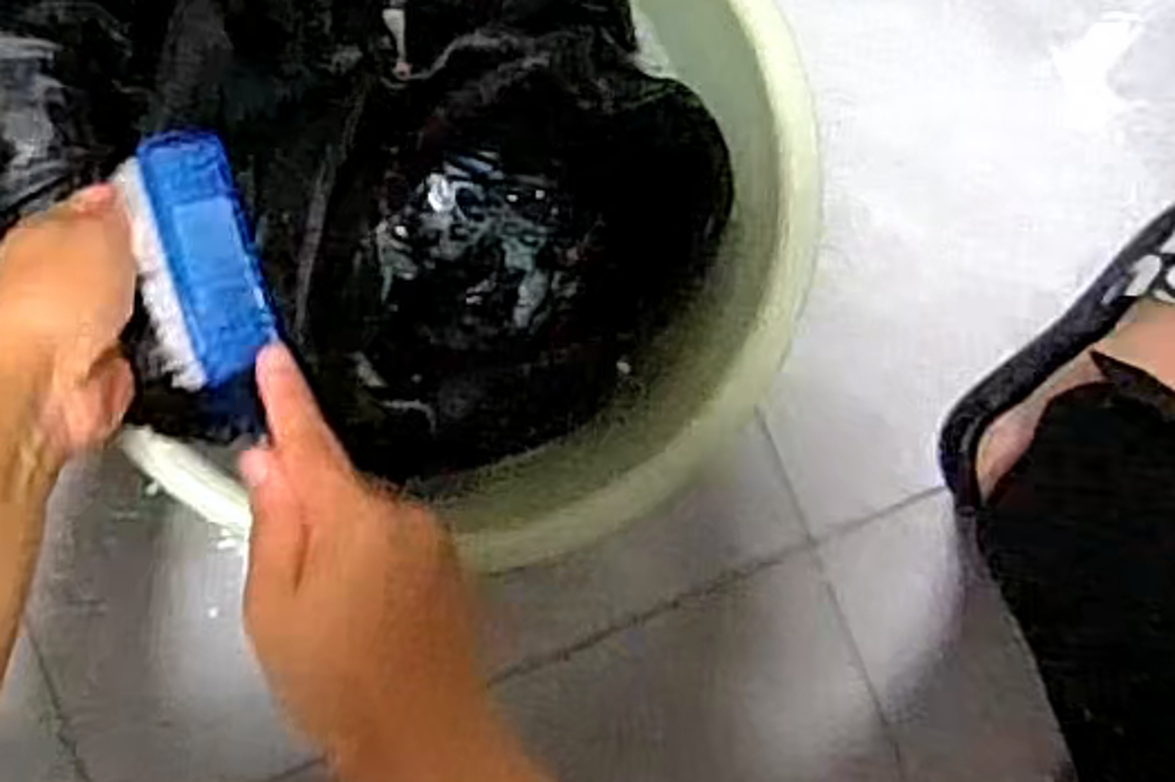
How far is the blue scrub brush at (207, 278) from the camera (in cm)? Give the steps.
Edges: (156, 137), (230, 386)
True size across the line of sight ~ 10.1 cm
Size in pixels = sqrt((230 - 156)**2 + (386 - 137)**2) = 260 px
Focal length ~ 1300 px
Depth = focal length * true size / size in pixels = 1300 * 10.1 / 260 = 50.5 cm
